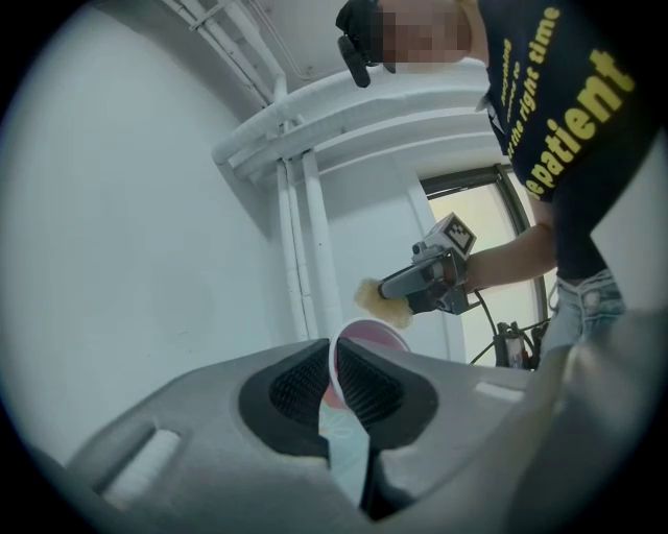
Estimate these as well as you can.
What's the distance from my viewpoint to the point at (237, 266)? 827 millimetres
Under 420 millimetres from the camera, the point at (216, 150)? nope
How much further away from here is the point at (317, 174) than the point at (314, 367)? 799 millimetres
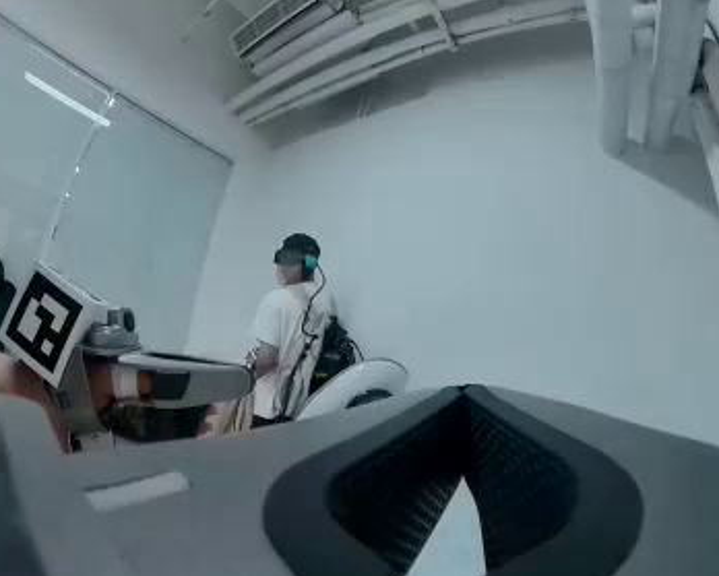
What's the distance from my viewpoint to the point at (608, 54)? 548 millimetres
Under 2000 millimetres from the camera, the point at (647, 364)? yep
